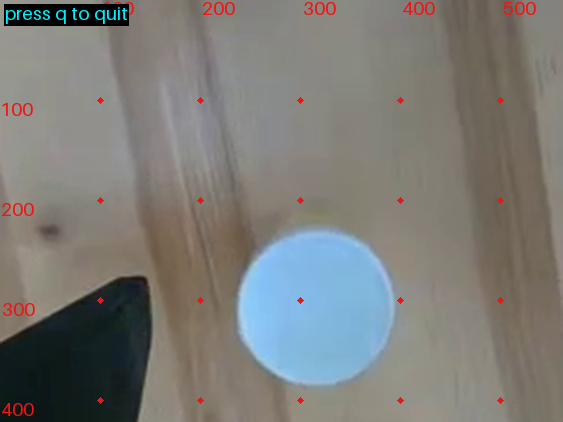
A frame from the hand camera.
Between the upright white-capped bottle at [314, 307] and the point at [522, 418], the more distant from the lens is the point at [522, 418].
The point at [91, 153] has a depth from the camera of 18.5 centimetres.
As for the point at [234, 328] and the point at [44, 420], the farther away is the point at [234, 328].
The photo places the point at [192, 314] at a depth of 18.6 centimetres.
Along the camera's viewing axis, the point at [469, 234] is 18.2 centimetres out.
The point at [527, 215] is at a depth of 18.2 centimetres.
